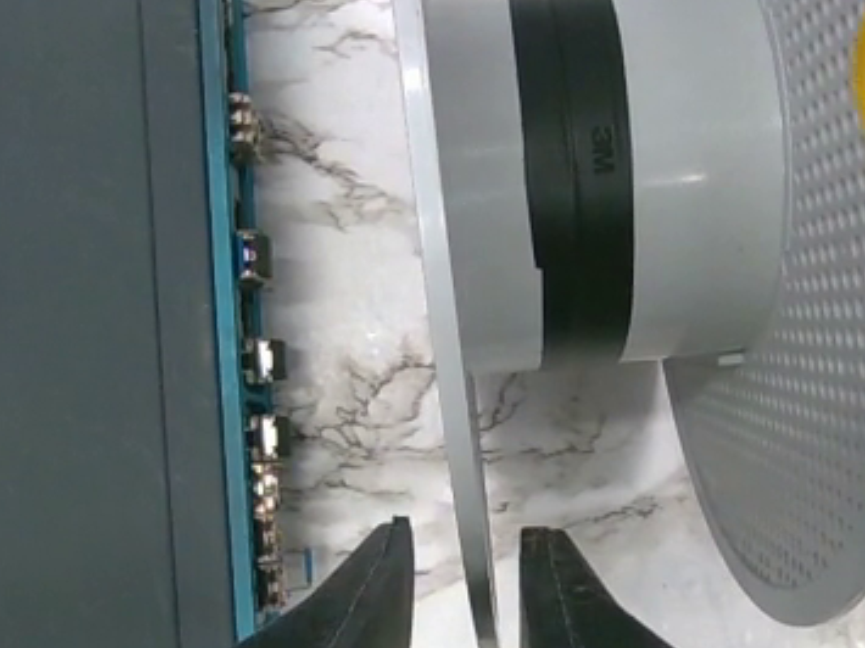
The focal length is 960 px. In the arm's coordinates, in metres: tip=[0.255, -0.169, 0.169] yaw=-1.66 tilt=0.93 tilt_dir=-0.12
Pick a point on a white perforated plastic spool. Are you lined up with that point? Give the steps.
White perforated plastic spool: pixel (807, 434)
Spot straight below the gripper: (471, 517)
Error right in the image ≈ 0.060 m
Error up in the image ≈ 0.019 m
Image right, in the arm's axes = (cos(yaw), sin(yaw)) = (cos(-1.66), sin(-1.66)) = (-0.089, -0.996)
Image up, in the arm's axes = (-sin(yaw), cos(yaw)) = (0.996, -0.089)
Move = error right × image right + error up × image up = 0.060 × (-0.089, -0.996) + 0.019 × (0.996, -0.089) = (0.014, -0.061) m
Target = tip + move = (0.255, -0.169) + (0.014, -0.061) = (0.269, -0.230) m
Length of the move = √(0.014² + (-0.061)²) = 0.063 m
Lined up (within 0.02 m)? 0.063 ≥ 0.02, so no
